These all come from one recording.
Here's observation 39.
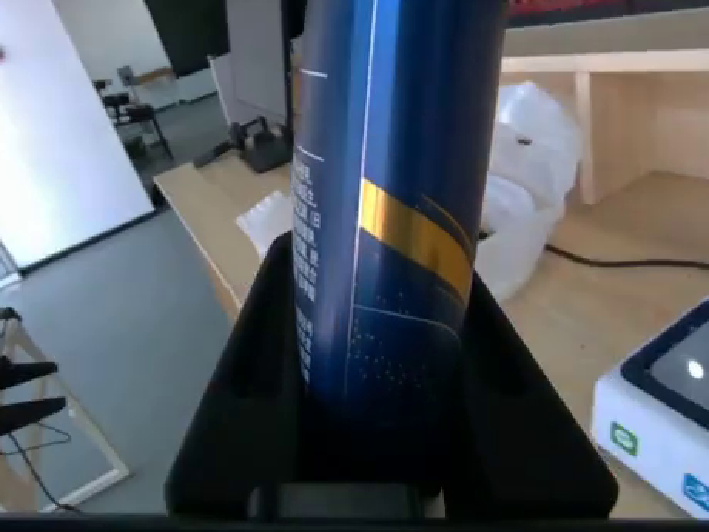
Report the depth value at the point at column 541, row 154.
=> 20.4 inches
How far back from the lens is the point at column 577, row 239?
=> 22.8 inches
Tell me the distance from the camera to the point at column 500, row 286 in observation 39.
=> 20.0 inches
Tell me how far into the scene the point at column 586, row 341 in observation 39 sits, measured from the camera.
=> 17.3 inches
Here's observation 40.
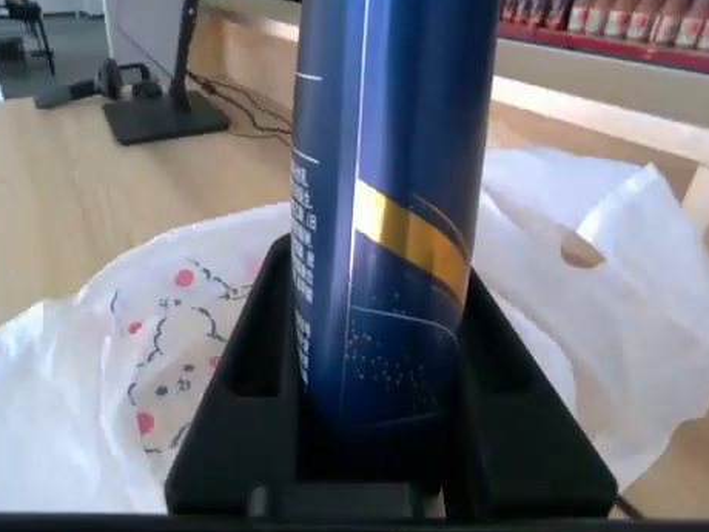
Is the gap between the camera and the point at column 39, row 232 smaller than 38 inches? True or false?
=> true
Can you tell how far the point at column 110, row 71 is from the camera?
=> 34.2 inches
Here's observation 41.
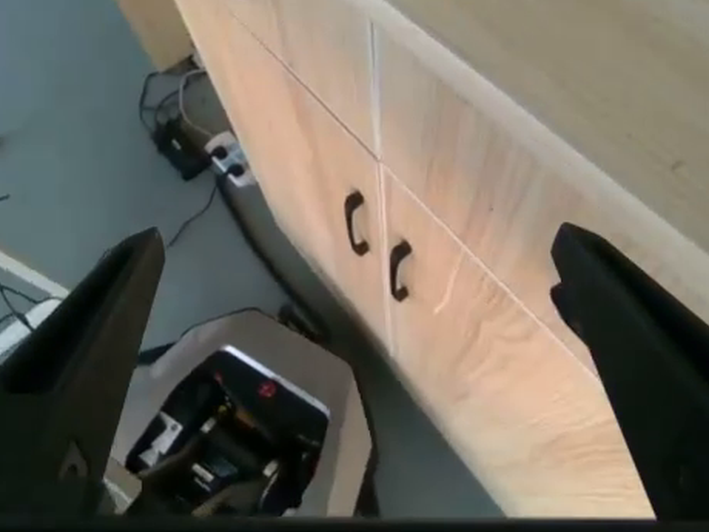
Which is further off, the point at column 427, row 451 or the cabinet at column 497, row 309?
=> the point at column 427, row 451
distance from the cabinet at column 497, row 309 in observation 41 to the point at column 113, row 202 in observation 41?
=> 43.8 inches
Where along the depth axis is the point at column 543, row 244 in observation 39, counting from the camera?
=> 20.9 inches
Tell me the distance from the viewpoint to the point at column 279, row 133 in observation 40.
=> 34.1 inches
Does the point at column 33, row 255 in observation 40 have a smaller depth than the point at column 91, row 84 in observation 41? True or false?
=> true
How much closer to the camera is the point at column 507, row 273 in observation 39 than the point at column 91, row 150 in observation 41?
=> 30.8 inches
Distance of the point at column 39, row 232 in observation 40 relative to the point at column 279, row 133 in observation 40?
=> 17.6 inches
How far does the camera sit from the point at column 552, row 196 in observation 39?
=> 20.4 inches
